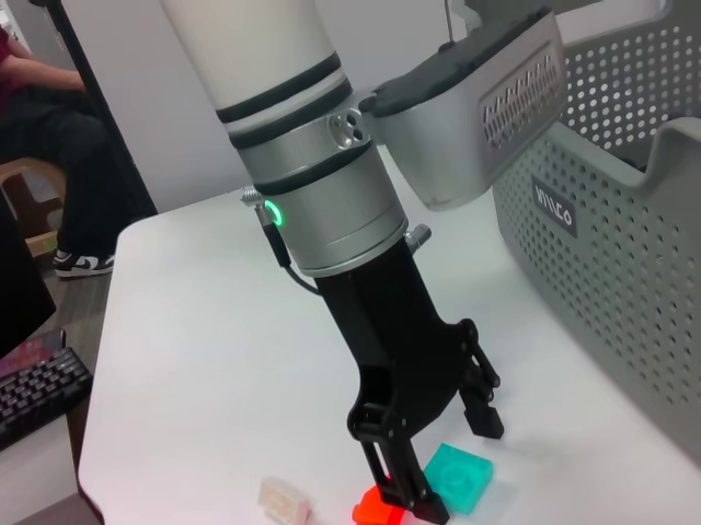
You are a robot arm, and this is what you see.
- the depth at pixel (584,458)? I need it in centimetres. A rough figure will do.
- ~36 cm
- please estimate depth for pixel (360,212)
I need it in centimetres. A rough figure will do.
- ~28 cm
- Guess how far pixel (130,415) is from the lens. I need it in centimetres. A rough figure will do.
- ~48 cm
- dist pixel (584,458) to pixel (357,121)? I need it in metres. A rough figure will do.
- ~0.22 m
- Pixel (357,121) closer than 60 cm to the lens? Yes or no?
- yes
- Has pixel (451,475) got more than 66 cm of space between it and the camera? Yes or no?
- no
